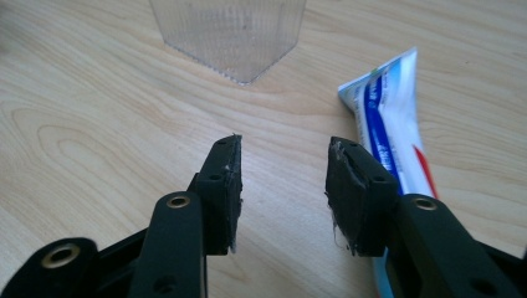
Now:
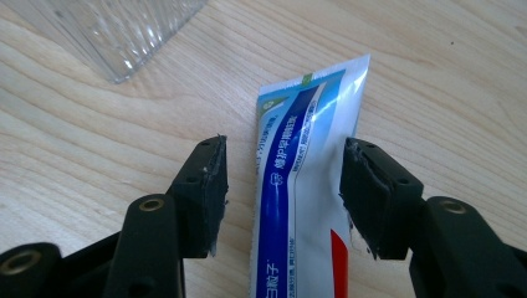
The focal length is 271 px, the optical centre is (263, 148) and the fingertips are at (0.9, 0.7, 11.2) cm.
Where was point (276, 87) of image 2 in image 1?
[352, 81]
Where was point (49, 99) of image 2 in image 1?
[204, 93]
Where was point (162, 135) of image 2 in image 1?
[277, 112]
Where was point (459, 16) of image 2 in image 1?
[467, 48]
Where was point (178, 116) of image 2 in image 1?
[286, 101]
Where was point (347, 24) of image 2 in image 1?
[389, 54]
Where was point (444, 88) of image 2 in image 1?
[469, 87]
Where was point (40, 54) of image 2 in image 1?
[198, 72]
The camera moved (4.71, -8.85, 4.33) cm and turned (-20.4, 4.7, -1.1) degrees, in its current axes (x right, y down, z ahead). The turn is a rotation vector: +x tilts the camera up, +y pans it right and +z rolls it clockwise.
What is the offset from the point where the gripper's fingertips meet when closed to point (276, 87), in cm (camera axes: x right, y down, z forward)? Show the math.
In image 1: (352, 81)
Lens distortion: small
Corrected for the turn = (352, 81) rotated by (20.4, -4.7, 1.1) degrees = (343, -31)
Shift in y = -31 - 87 = -118 px
Pixels from centre = -31 - 148 = -179 px
Depth = (focal length * move down - pixels from centre * move ahead) / shift = (271 * (-8.85) - (-179) * 4.33) / (-118) = (-2398.35 - (-775.07)) / (-118) = -1623.28 / (-118) = 13.8 cm
Right of the camera = (x - centre x) * depth / focal length = (276 - 263) * 13.8 / 271 = 0.7 cm
Down from the camera = (y - centre y) * depth / focal length = (87 - 148) * 13.8 / 271 = -3.1 cm
Offset = (right, down, depth) - fingertips = (0.7, -3.1, 13.8) - (0.9, 0.7, 11.2) = (-0.2, -3.8, 2.6) cm
Would closing now pinch that exact spot? no
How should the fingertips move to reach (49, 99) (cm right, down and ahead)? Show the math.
In image 1: (204, 93)
Lens distortion: small
Corrected for the turn = (204, 93) rotated by (20.4, -4.7, 1.1) degrees = (171, -25)
Shift in y = -25 - 99 = -124 px
Pixels from centre = -25 - 148 = -173 px
Depth = (focal length * move down - pixels from centre * move ahead) / shift = (271 * (-8.85) - (-173) * 4.33) / (-124) = (-2398.35 - (-749.09)) / (-124) = -1649.26 / (-124) = 13.3 cm
Right of the camera = (x - centre x) * depth / focal length = (49 - 263) * 13.3 / 271 = -10.5 cm
Down from the camera = (y - centre y) * depth / focal length = (99 - 148) * 13.3 / 271 = -2.4 cm
Offset = (right, down, depth) - fingertips = (-10.5, -2.4, 13.3) - (0.9, 0.7, 11.2) = (-11.4, -3.1, 2.1) cm
Would closing now pinch that exact spot? no
